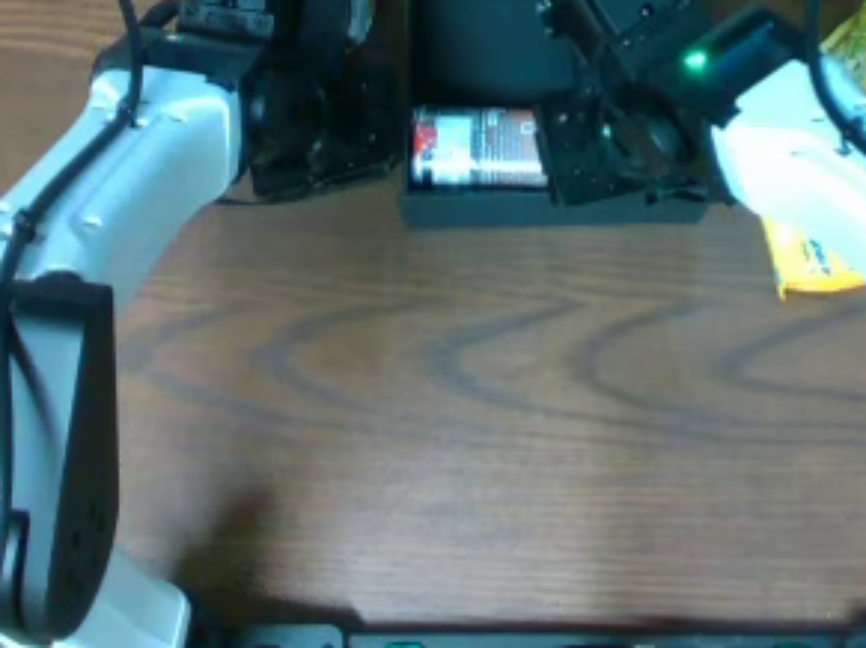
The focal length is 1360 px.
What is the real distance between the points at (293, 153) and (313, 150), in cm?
1.6
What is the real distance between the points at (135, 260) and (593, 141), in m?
0.284
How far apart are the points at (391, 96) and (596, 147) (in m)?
0.135
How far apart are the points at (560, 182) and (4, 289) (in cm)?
34.9
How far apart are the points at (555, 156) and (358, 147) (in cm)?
12.5
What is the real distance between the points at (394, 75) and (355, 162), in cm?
5.6
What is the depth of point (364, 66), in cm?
81.2
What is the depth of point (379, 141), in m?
0.801
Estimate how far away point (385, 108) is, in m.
0.802
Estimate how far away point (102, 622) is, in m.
0.581
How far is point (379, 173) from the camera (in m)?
0.825
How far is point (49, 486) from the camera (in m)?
0.447
